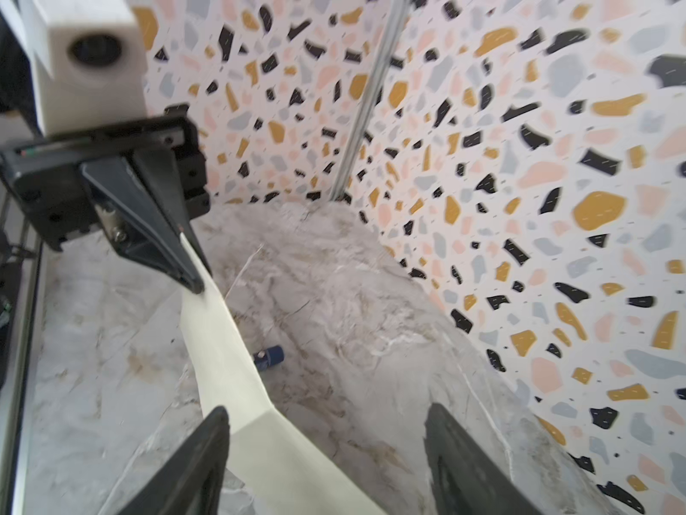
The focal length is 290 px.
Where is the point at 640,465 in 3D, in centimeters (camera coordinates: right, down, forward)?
(46.9, 30.7, 48.4)

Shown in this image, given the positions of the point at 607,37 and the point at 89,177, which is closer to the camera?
the point at 89,177

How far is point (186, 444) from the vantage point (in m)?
0.07

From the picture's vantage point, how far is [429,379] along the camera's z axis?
541 mm

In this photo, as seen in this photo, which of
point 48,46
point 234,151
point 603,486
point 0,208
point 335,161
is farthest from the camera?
point 335,161

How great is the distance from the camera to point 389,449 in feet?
1.39

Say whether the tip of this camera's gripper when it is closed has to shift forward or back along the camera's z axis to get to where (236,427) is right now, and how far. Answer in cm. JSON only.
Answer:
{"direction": "forward", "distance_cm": 3.4}

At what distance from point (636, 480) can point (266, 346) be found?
0.62 m

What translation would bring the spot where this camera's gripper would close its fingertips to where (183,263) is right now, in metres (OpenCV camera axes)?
(-0.079, -0.047, 0.055)

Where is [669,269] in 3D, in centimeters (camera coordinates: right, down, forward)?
(46.8, 1.5, 44.0)

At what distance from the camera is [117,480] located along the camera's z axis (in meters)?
0.30

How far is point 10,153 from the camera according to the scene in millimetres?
133

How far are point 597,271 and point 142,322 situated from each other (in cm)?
73.4

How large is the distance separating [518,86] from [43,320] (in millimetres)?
853

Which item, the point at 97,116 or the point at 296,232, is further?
the point at 296,232

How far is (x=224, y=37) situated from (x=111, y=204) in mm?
592

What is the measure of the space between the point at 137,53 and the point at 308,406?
0.42 metres

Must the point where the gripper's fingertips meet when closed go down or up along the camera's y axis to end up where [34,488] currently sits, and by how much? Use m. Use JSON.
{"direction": "down", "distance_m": 0.162}

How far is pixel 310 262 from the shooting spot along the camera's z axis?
2.172 ft

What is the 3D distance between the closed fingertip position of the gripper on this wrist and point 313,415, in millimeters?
365

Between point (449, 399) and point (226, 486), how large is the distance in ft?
1.23

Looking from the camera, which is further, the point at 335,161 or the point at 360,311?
the point at 335,161

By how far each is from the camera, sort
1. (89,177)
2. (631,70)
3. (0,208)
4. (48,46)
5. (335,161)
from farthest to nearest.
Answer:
(335,161)
(0,208)
(631,70)
(89,177)
(48,46)

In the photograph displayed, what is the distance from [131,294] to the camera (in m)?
0.45

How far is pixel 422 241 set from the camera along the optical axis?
758 mm

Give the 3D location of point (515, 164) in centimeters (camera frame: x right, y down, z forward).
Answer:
(33.3, -17.0, 57.8)

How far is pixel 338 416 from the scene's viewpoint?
43.0 centimetres
